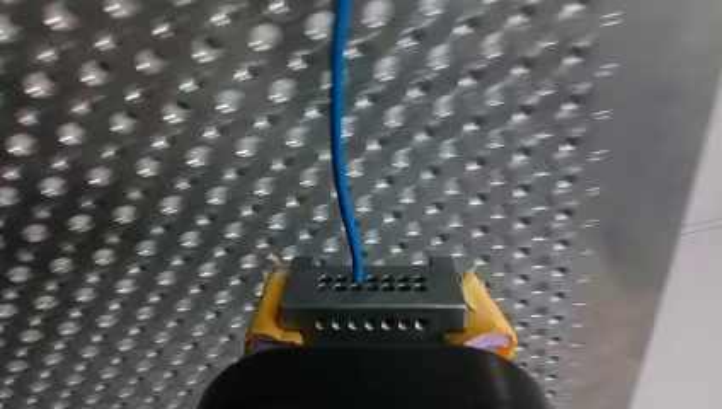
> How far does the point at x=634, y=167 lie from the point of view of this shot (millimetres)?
231 mm
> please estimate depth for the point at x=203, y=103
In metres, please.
0.19 m
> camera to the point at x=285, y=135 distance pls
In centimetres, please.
20 cm
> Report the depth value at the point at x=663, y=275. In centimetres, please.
28 cm
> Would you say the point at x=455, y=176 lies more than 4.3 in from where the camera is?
Yep
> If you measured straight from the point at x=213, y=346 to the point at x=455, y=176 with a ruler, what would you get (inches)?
6 in
